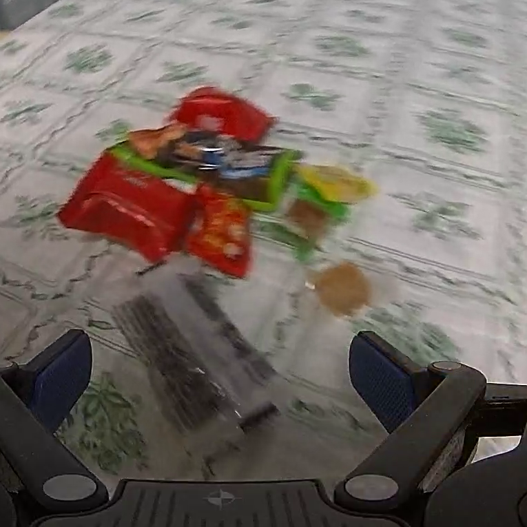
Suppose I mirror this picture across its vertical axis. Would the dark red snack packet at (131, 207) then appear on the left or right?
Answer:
right
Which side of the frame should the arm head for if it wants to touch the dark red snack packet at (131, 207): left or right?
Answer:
left
